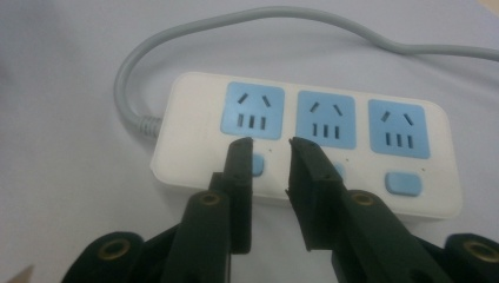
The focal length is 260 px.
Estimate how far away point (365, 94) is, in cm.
15.6
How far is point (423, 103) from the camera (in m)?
0.157
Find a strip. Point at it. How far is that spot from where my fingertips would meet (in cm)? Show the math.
Where the fingertips would meet: at (269, 156), depth ≈ 11.2 cm
Strip: at (194, 118), depth ≈ 14.7 cm
Ahead = object depth − fingertip depth = 14.7 − 11.2 = 3.5 cm
Right of the fingertips ≈ -4.0 cm
Down from the fingertips ≈ -2.0 cm
Straight-line distance = √(ahead² + right² + down²) = √(3.5² + (-4.0)² + (-2.0)²) = 5.7 cm
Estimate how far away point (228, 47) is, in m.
0.203
